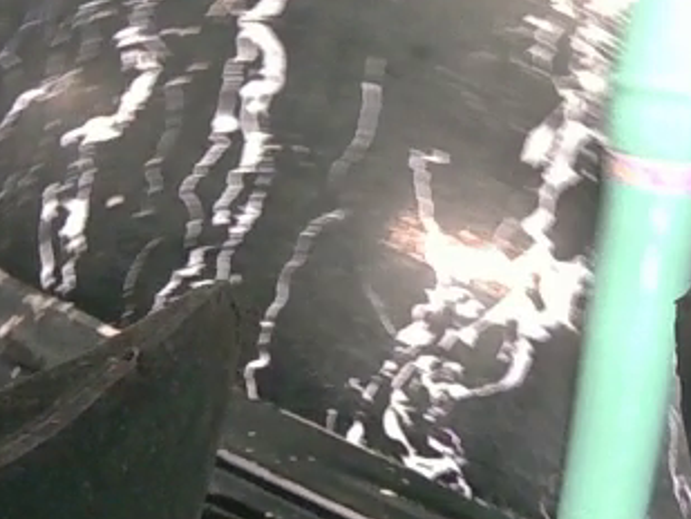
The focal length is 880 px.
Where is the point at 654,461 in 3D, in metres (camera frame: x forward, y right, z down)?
(0.313, 0.112, 0.074)

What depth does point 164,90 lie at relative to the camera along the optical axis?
36.3 cm

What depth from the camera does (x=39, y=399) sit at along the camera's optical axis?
0.100 metres

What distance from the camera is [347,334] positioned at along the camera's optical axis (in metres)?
0.359

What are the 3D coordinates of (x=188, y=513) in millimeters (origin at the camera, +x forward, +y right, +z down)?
(133, -22, 36)

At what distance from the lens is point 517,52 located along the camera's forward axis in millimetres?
317

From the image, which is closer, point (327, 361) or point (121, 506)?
point (121, 506)

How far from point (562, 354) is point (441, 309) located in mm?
50

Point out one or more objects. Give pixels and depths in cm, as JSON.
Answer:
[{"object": "mint-green microphone", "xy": [658, 249], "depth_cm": 28.5}]

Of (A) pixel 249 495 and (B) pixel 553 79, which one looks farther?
(A) pixel 249 495

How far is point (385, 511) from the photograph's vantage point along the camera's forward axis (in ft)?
1.209

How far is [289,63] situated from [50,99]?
10.7 centimetres

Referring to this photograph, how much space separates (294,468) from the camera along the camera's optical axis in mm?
377

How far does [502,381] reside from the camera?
342mm

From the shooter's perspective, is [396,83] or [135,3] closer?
[396,83]

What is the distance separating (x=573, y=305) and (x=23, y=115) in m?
0.241

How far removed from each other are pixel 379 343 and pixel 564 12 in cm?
14.7

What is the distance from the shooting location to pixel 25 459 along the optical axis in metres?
0.084
